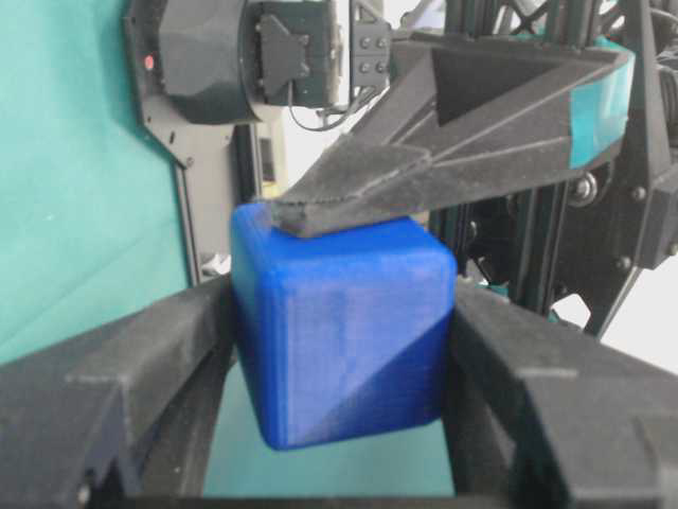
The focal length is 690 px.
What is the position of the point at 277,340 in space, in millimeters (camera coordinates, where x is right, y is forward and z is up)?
(-10, 123, -14)

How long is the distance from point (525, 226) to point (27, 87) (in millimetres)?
360

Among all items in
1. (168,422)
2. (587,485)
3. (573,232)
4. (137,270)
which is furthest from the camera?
(137,270)

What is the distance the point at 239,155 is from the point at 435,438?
34.1 cm

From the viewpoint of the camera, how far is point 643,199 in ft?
0.65

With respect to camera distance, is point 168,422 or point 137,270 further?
point 137,270

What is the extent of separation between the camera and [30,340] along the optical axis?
47.7 centimetres

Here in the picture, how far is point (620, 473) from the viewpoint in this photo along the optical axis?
7.9 centimetres

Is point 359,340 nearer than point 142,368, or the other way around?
point 142,368

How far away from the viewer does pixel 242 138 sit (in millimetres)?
697

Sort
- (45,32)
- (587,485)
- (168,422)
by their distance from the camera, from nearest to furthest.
(587,485)
(168,422)
(45,32)

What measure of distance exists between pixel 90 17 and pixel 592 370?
48.1 centimetres

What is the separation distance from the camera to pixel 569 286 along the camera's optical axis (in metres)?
0.22

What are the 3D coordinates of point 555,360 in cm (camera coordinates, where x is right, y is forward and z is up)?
(3.0, 9.5, -1.3)

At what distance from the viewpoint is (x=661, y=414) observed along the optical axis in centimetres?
8.0

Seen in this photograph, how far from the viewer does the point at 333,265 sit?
12.3 cm

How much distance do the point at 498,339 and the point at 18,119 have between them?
0.42m

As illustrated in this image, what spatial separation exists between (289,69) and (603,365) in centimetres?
48.8

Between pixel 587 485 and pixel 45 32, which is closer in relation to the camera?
pixel 587 485

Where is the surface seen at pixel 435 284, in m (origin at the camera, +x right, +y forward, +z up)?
(0.019, 0.130, -0.004)

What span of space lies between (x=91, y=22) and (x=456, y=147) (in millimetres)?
418

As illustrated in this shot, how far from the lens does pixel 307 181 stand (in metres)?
0.15

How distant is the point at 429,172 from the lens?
0.464ft
